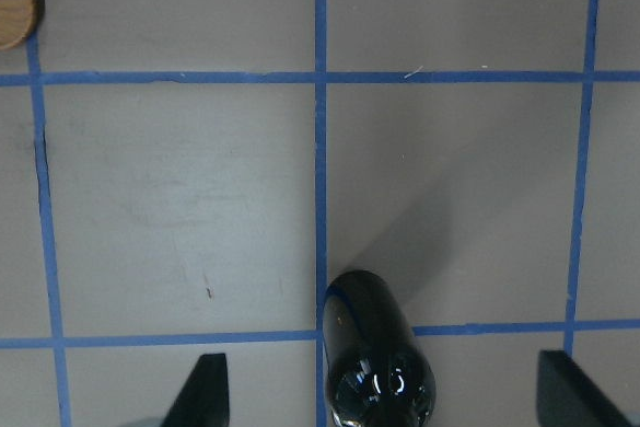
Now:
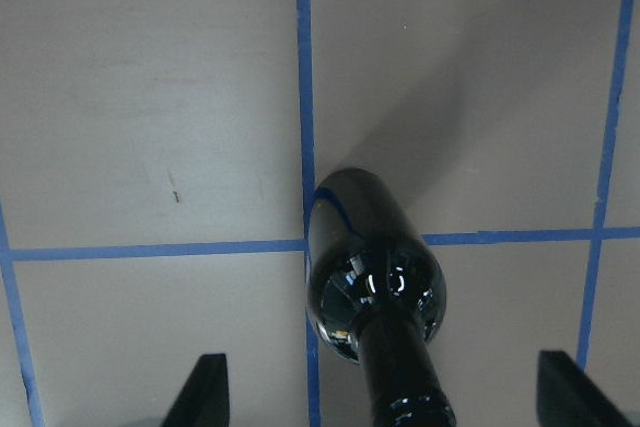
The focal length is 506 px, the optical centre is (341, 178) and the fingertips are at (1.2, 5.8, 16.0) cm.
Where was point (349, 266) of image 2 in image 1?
[359, 367]
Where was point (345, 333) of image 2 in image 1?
[356, 423]
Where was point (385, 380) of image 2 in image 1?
out of view
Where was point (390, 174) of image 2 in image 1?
[390, 275]
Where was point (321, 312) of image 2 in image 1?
[335, 403]
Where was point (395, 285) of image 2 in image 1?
[395, 386]
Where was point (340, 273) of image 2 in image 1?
[352, 372]
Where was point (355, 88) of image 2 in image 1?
[361, 204]
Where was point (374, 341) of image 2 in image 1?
out of view
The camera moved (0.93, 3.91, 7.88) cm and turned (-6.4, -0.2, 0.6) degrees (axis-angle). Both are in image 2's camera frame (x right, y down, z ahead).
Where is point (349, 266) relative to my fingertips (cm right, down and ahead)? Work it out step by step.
In image 1: (359, 367)
Lens distortion: small
Corrected for the turn = (359, 367) rotated by (6.4, 0.2, -0.6) degrees = (362, 305)
Disparity in y = 305 - 266 = 39 px
Pixels from centre = 305 - 178 = 127 px
Depth = (focal length · move down - pixels from centre · move ahead) / disparity = (506 · 3.91 - 127 · 7.88) / 39 = (1978.46 - 1000.76) / 39 = 977.7 / 39 = 25.1 cm
Right of the camera = (x - centre x) · depth / focal length = (349 - 341) · 25.1 / 506 = 0.4 cm
Down from the camera = (y - centre y) · depth / focal length = (266 - 178) · 25.1 / 506 = 4.4 cm
From the fingertips = (right, down, depth) - fingertips = (0.4, 4.4, 25.1) - (1.2, 5.8, 16.0) = (-0.8, -1.4, 9.1) cm
Between the fingers? no
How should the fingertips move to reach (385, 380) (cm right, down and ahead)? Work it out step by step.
In image 1: out of view, so can't triangulate
Depth ≈ 18.8 cm
Right of the camera = (x - centre x) · depth / focal length = (385 - 341) · 18.8 / 506 = 1.6 cm
Down from the camera = (y - centre y) · depth / focal length = (380 - 178) · 18.8 / 506 = 7.5 cm
From the fingertips = (right, down, depth) - fingertips = (1.6, 7.5, 18.8) - (1.2, 5.8, 16.0) = (0.4, 1.7, 2.8) cm
Between the fingers? no
